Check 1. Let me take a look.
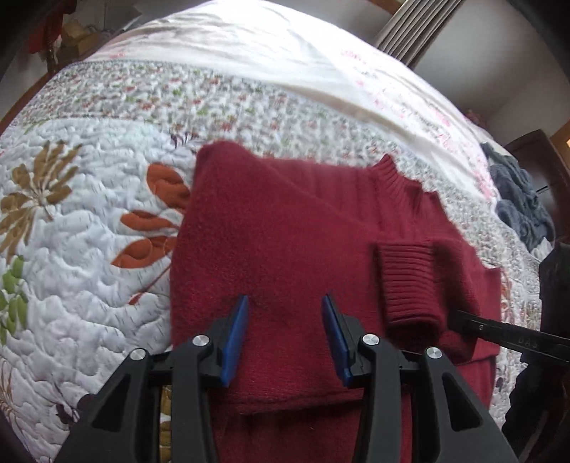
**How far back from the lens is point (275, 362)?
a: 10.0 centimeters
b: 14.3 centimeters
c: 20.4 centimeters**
a

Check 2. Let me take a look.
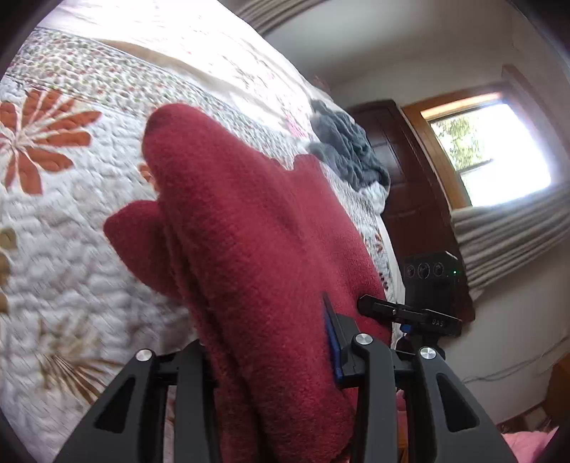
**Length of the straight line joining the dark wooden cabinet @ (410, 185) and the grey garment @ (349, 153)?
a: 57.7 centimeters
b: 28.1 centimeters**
a

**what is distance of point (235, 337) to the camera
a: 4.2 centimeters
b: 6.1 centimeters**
b

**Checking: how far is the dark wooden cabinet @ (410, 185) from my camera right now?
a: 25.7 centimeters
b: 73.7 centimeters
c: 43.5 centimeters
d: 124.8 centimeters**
d

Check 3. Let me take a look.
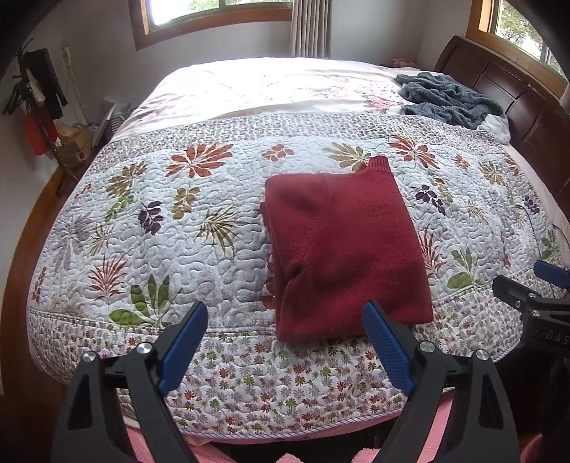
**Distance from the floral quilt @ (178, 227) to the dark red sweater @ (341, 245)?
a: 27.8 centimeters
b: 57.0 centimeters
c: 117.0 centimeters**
a

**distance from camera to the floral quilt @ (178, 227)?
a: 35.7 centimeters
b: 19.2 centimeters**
a

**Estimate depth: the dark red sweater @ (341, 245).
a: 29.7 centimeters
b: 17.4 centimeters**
a

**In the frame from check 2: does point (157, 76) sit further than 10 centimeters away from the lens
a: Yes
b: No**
a

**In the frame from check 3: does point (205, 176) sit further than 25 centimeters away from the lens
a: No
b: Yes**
b

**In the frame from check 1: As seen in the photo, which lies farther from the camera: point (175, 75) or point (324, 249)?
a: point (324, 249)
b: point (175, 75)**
b

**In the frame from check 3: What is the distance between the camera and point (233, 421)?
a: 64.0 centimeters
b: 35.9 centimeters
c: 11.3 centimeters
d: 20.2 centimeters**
d

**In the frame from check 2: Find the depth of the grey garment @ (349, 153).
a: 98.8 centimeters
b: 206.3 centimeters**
a

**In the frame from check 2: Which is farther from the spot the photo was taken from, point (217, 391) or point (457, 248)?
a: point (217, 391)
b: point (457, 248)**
b

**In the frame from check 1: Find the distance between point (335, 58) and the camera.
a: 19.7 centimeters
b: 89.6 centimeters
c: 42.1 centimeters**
c

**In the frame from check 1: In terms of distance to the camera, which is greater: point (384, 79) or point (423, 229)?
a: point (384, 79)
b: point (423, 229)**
a

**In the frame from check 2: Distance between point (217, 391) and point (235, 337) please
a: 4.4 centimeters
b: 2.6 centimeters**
b

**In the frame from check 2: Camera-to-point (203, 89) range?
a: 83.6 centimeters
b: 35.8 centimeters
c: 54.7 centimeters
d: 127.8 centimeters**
b

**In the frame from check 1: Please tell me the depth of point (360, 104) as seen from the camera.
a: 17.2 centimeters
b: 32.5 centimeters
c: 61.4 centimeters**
b

